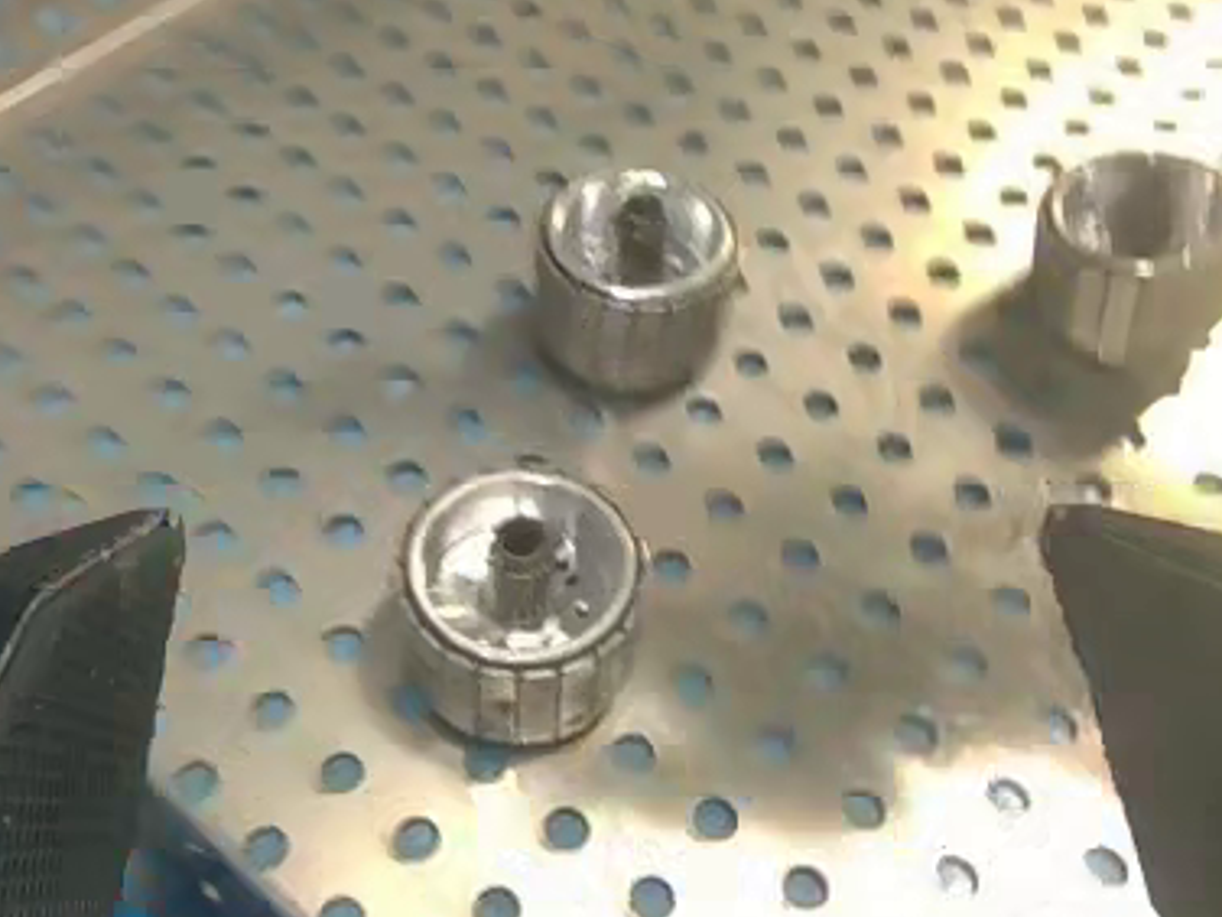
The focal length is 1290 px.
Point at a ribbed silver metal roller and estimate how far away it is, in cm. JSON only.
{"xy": [518, 564], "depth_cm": 17.6}
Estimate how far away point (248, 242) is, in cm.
25.8
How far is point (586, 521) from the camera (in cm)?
18.5
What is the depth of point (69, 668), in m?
0.081
